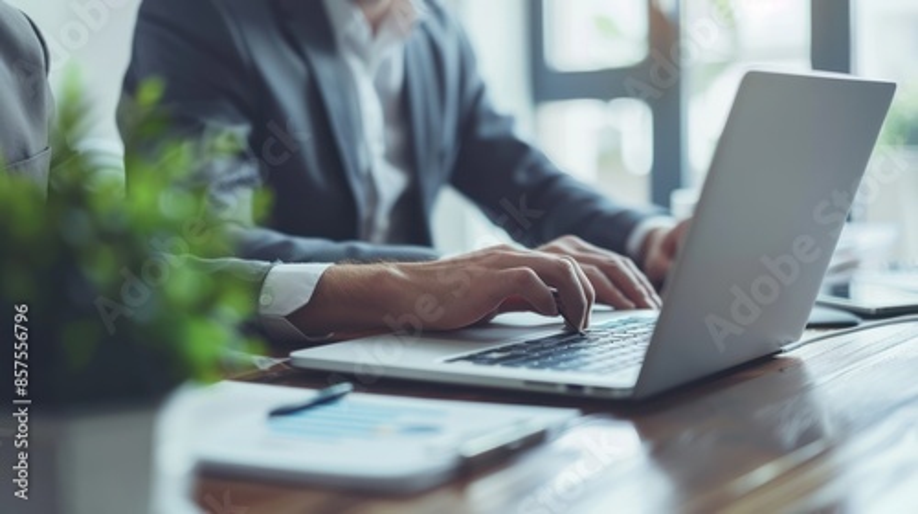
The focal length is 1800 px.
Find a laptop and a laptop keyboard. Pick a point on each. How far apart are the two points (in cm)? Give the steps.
Laptop: pixel (711, 276), depth: about 113.3 cm
Laptop keyboard: pixel (577, 349), depth: about 123.4 cm
Offset in the image plane: about 9.3 cm
Depth offset = 123.4 - 113.3 = 10.1 cm
Distance = sqrt(offset in the image plane^2 + depth offset^2) = sqrt(9.3^2 + 10.1^2) = 13.7 cm
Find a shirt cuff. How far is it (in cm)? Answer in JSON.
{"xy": [289, 300], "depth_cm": 135.6}
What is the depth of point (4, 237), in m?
0.77
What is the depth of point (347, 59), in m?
2.03
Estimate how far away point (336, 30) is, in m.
2.00
